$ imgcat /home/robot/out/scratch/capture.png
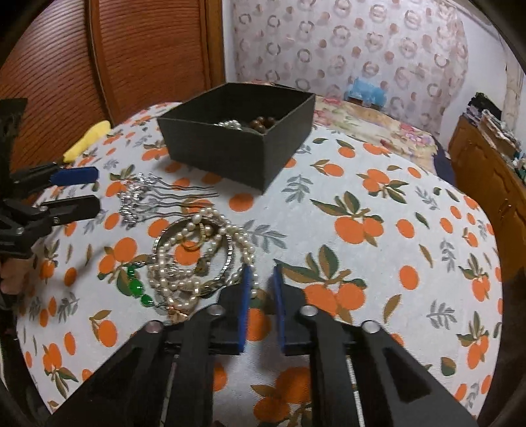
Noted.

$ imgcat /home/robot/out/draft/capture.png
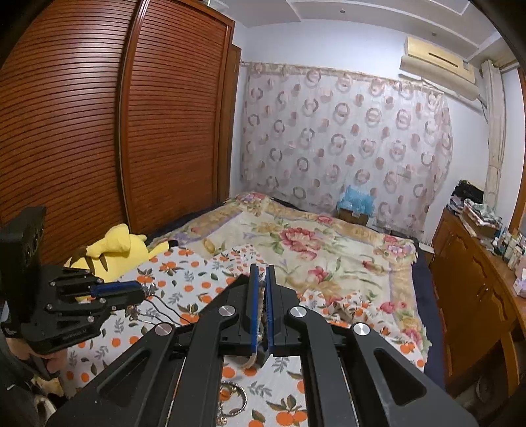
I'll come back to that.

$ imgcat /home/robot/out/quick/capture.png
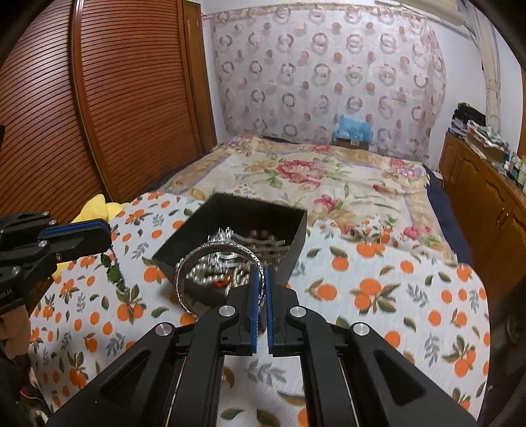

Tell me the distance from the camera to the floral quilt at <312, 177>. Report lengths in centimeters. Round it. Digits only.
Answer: 96
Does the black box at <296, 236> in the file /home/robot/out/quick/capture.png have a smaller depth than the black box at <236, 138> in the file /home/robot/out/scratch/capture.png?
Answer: no
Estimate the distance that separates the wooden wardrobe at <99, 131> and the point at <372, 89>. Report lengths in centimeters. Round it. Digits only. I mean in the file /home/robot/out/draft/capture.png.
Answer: 214
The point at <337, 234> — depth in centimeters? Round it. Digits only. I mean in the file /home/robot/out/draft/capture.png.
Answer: 126
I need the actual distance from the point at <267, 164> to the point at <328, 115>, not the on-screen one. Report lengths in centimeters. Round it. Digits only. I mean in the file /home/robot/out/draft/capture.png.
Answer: 87
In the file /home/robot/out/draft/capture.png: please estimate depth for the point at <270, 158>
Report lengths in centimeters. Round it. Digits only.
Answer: 218
